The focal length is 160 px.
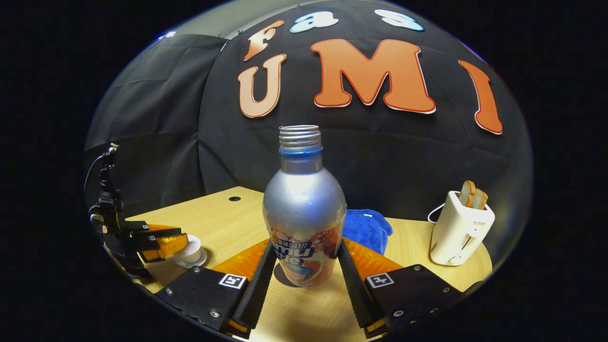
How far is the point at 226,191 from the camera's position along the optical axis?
0.616 metres

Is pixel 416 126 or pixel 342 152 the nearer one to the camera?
pixel 416 126

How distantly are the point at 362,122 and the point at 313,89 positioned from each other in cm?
18.1

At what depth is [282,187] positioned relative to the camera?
0.085 metres

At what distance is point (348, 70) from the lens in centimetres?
30.1

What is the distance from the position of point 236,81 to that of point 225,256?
0.748 m

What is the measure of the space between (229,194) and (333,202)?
602 mm

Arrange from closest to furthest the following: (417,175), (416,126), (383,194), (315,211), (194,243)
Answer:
1. (315,211)
2. (194,243)
3. (416,126)
4. (417,175)
5. (383,194)

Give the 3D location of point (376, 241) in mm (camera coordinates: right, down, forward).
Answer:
(156, 166, 280)

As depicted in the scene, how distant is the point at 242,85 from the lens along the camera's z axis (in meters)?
0.506

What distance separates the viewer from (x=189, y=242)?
20.1cm

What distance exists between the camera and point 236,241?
29.4cm

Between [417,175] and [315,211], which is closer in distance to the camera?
[315,211]

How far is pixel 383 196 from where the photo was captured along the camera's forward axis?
0.386 m

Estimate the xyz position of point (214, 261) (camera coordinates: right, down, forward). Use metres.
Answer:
(-0.183, 0.194, 0.214)

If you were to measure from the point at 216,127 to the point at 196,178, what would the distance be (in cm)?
34.9

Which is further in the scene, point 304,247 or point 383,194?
point 383,194

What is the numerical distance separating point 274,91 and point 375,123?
1.145 feet

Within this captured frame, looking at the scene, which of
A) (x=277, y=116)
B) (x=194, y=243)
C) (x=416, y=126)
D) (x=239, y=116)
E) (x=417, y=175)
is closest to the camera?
(x=194, y=243)

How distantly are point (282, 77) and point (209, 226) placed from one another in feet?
1.862

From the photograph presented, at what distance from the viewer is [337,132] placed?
388 mm

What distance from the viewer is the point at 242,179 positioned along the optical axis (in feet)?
2.122

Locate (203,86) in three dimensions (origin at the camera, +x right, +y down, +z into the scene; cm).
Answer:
(-60.8, -59.5, 58.8)
